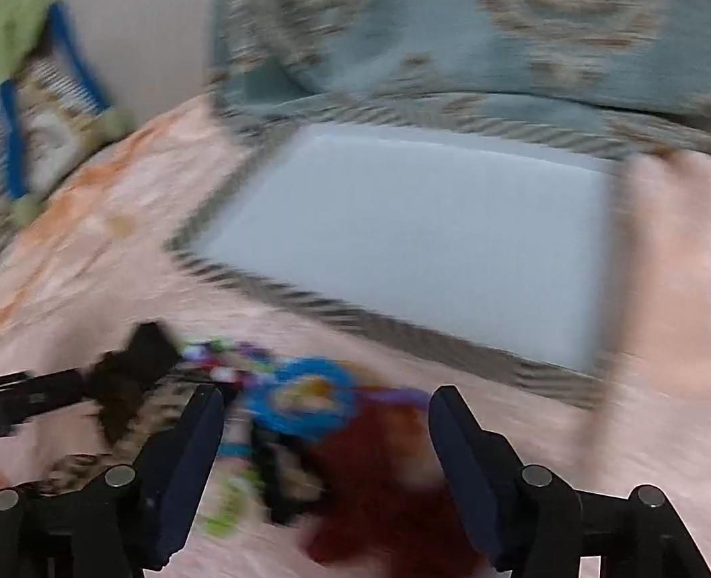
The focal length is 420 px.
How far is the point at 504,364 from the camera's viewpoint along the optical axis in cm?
19.6

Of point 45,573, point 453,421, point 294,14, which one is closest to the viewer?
point 45,573

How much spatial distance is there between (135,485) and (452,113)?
41.5 cm

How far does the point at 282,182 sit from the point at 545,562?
391 millimetres

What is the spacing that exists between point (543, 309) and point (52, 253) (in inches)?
21.72

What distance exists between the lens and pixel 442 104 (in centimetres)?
39.6

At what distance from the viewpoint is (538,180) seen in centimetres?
31.9

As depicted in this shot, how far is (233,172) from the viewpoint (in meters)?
0.371

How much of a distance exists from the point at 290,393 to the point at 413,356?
77 mm

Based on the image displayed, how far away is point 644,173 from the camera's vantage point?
0.905 ft

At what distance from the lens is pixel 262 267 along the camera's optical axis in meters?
0.323

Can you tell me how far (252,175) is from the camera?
388 millimetres

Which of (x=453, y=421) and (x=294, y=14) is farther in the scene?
(x=294, y=14)

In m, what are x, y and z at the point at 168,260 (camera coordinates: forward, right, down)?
(0.358, -0.174, -0.027)

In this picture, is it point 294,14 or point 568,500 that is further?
point 294,14

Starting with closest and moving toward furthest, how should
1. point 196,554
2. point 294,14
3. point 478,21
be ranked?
point 196,554 → point 478,21 → point 294,14

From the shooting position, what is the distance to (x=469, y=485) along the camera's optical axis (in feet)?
0.272

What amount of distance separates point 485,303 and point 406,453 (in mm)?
108

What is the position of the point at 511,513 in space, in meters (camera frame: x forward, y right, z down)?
(0.068, 0.031, 0.043)

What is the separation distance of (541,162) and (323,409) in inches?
10.86

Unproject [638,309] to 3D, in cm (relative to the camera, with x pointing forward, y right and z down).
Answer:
(20.4, 16.8, 1.2)

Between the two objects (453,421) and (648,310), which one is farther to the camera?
(648,310)

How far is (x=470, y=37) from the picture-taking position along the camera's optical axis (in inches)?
14.41
